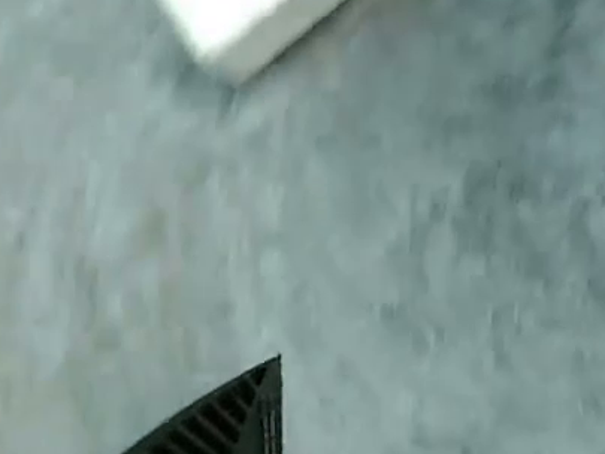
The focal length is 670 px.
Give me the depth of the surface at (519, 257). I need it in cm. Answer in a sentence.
The surface at (519, 257) sits 16.5 cm from the camera.
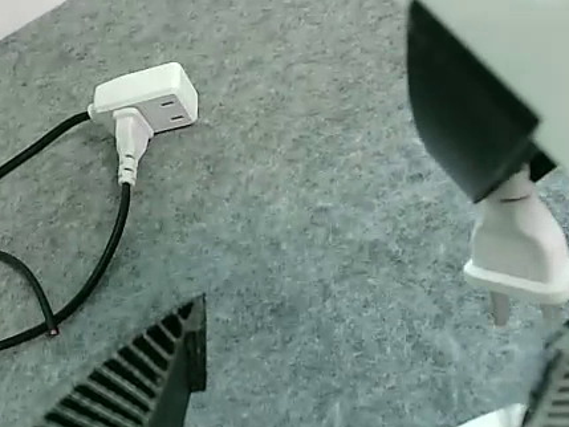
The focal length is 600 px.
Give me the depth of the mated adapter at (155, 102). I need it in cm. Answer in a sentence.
The mated adapter at (155, 102) sits 29.2 cm from the camera.
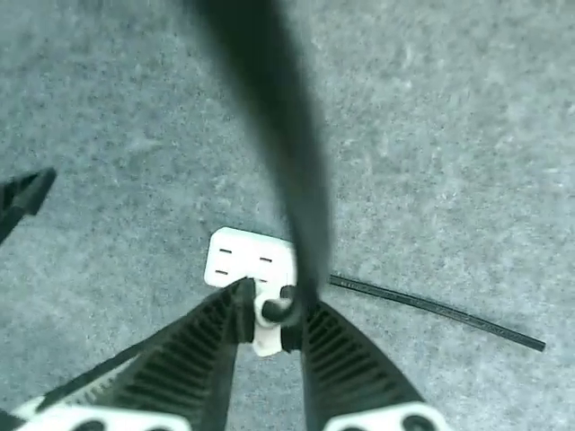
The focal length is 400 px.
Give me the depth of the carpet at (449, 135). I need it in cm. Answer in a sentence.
The carpet at (449, 135) sits 20.8 cm from the camera.
